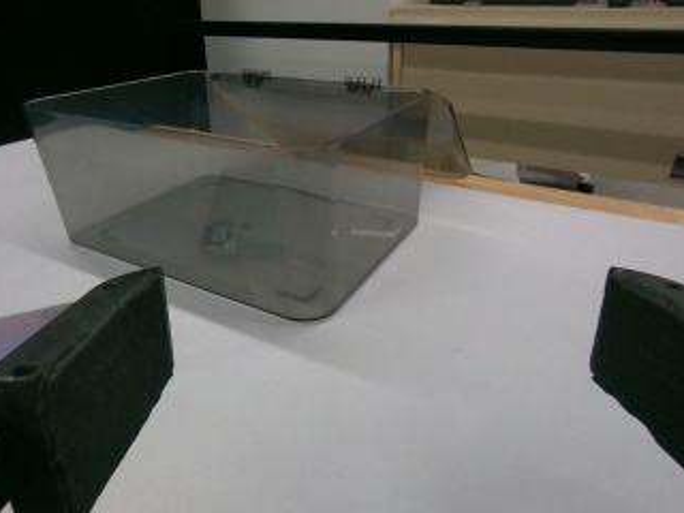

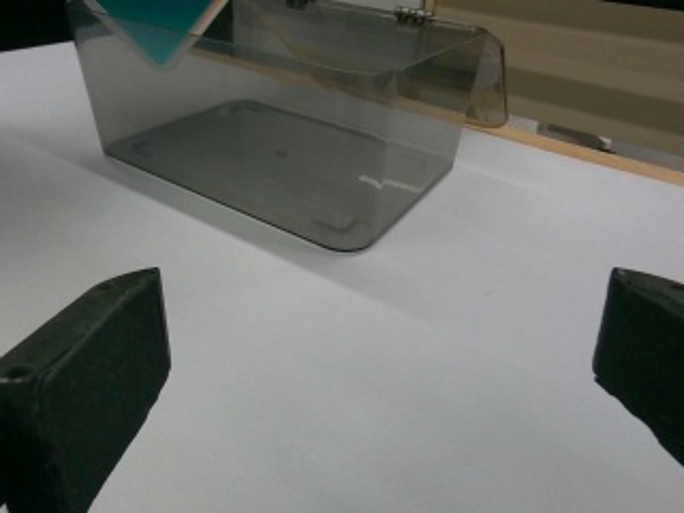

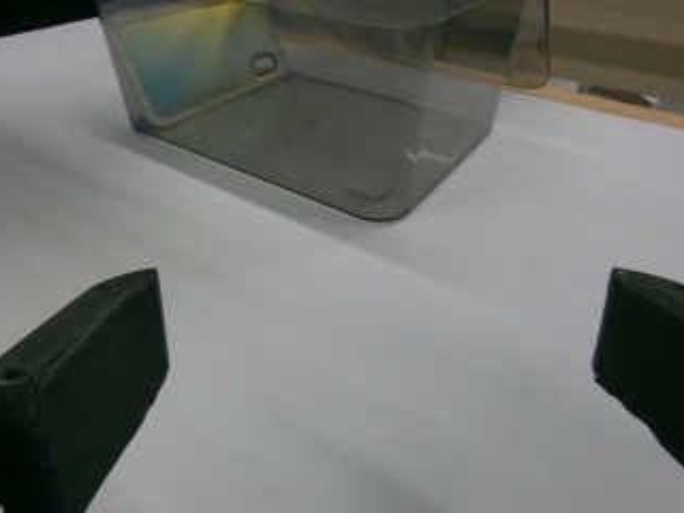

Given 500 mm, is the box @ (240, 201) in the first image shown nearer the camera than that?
yes
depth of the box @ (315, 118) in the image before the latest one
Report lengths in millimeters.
The distance from the camera to the box @ (315, 118) in the image before the latest one comes out to 221 mm.
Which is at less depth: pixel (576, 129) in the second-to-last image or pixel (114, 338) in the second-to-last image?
Of pixel (576, 129) in the second-to-last image and pixel (114, 338) in the second-to-last image, the camera is closer to pixel (114, 338) in the second-to-last image.
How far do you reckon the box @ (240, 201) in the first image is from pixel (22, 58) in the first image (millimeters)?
The segment joining the box @ (240, 201) in the first image and pixel (22, 58) in the first image has a length of 1394 mm.
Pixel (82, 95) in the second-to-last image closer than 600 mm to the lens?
yes
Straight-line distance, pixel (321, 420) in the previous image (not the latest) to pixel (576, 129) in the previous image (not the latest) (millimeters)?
The straight-line distance between pixel (321, 420) in the previous image (not the latest) and pixel (576, 129) in the previous image (not the latest) is 1422 mm.
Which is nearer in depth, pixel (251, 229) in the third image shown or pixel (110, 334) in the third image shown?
Of the two, pixel (251, 229) in the third image shown and pixel (110, 334) in the third image shown, the one nearest the camera is pixel (110, 334) in the third image shown.
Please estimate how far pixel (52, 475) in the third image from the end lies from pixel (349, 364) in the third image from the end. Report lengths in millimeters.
Taking depth into account, pixel (52, 475) in the third image from the end and pixel (349, 364) in the third image from the end are 174 mm apart.
